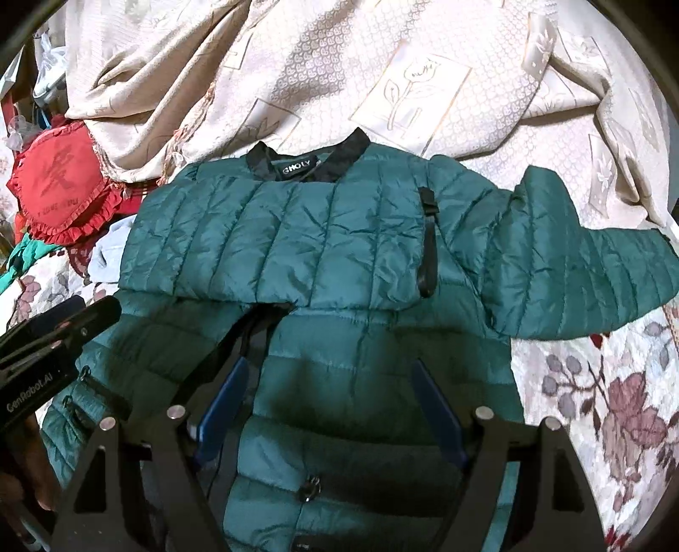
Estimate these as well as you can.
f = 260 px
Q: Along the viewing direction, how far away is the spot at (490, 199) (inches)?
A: The spot at (490, 199) is at a depth of 8.6 in.
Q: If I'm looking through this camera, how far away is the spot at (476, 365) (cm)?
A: The camera sees the spot at (476, 365) at a depth of 16.7 cm.
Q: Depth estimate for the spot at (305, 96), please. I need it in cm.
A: From where the picture was taken, the spot at (305, 96) is about 29.8 cm away.
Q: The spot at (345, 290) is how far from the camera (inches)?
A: Looking through the camera, the spot at (345, 290) is about 8.6 in away.
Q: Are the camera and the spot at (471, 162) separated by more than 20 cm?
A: yes
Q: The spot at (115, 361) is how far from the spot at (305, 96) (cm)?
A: distance from the spot at (305, 96) to the spot at (115, 361) is roughly 40.7 cm
